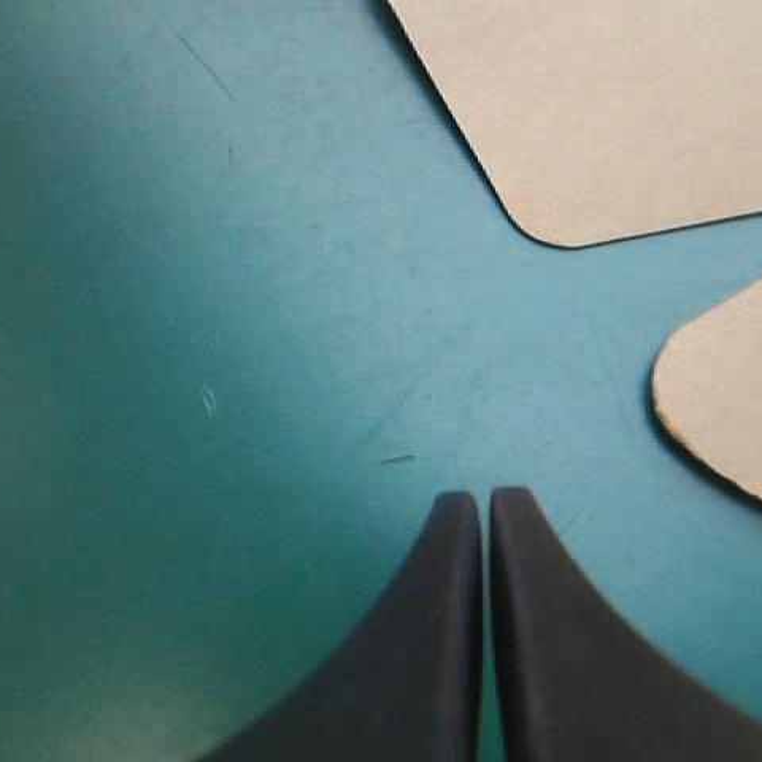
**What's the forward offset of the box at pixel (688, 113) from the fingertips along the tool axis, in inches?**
5.4 inches more.

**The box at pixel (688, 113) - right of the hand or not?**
yes

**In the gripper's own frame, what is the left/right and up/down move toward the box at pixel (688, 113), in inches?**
Shift 2.4 inches to the right and 2.1 inches up.

